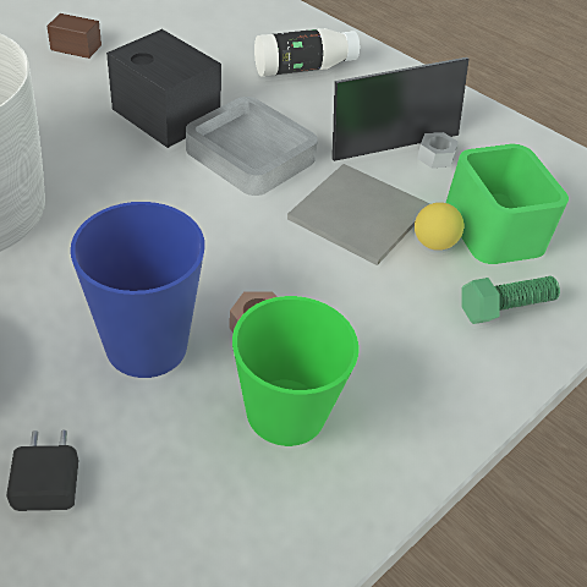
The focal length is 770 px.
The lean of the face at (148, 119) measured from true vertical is 0 deg.
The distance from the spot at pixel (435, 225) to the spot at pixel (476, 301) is 77mm.
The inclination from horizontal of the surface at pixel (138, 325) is 83 deg.
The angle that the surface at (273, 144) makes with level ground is 0 deg.
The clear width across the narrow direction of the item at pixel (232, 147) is 72mm.
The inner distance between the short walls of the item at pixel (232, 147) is 85mm.
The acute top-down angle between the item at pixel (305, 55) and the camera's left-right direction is 17 deg.
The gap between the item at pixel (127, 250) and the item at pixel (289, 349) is 37mm.
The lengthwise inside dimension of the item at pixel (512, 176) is 72mm.
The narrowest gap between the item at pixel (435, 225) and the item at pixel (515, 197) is 7mm.
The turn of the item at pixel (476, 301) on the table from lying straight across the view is 17 deg.
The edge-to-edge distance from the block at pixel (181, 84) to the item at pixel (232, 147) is 8mm.
